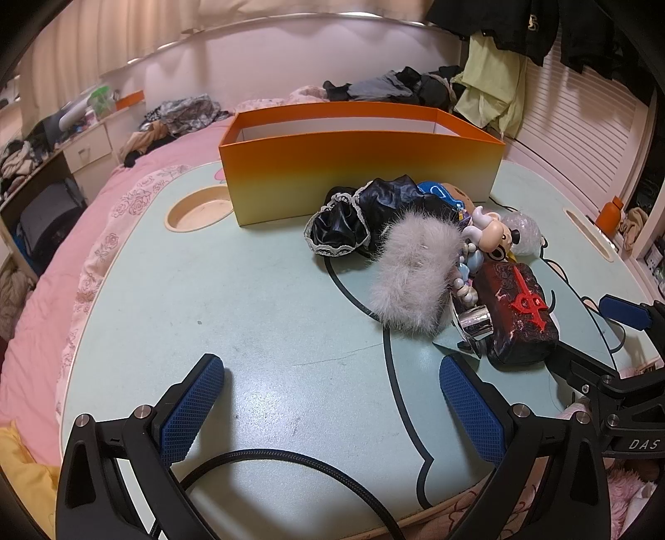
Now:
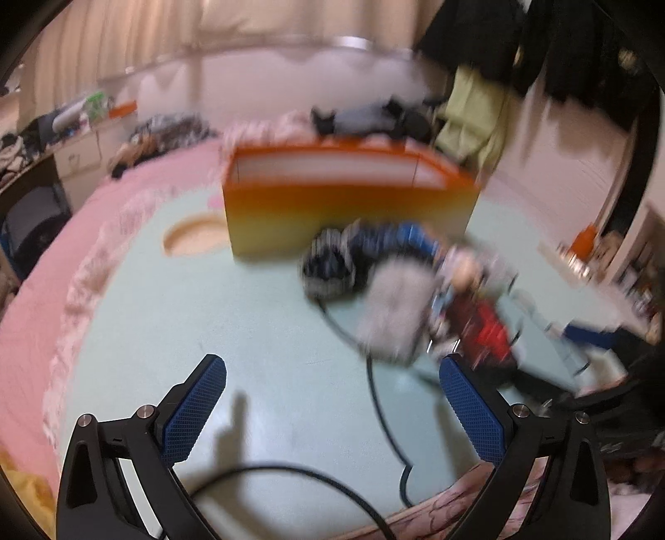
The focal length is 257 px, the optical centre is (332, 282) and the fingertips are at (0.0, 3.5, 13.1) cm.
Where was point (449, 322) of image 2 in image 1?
[477, 289]
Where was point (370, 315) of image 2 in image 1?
[386, 281]
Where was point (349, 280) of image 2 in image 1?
[361, 243]
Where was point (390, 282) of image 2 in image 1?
[407, 240]
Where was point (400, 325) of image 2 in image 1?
[421, 292]
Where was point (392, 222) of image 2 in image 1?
[410, 181]
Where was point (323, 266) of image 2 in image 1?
[332, 228]
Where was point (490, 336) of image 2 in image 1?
[526, 304]
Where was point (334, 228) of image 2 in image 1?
[346, 189]
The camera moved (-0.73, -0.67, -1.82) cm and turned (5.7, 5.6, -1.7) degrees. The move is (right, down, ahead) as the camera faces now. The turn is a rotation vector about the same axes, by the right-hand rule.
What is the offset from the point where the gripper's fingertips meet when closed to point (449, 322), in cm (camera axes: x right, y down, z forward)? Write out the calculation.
Same point in image 1: (477, 289)
Lens distortion: too large to triangulate
Depth ≈ 14.7 cm
Right of the camera ≈ 7.3 cm
Down from the camera ≈ 2.5 cm
From the fingertips = (right, down, depth) − fingertips = (7.3, 2.5, 14.7) − (0.0, 3.5, 13.1) = (7.3, -1.0, 1.6) cm
Between the fingers? no
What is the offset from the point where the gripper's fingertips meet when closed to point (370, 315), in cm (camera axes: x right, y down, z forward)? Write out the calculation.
Same point in image 1: (386, 281)
Lens distortion: small
Without the rotation = (386, 281) rotated by (-5.7, -5.6, 1.7) degrees = (360, 308)
Disparity in x = 360 − 370 = -10 px
Pixels from centre = 360 − 332 = 28 px
Depth = (focal length × move right − pixels from centre × move ahead) / disparity = (257 × (-0.73) − 28 × (-1.82)) / (-10) = (-187.61 − (-50.96)) / (-10) = -136.65 / (-10) = 13.7 cm
Right of the camera = (x − centre x) × depth / focal length = (370 − 332) × 13.7 / 257 = 2.0 cm
Down from the camera = (y − centre y) × depth / focal length = (315 − 282) × 13.7 / 257 = 1.8 cm
From the fingertips = (right, down, depth) − fingertips = (2.0, 1.8, 13.7) − (0.0, 3.5, 13.1) = (2.0, -1.7, 0.6) cm
Between the fingers? maybe
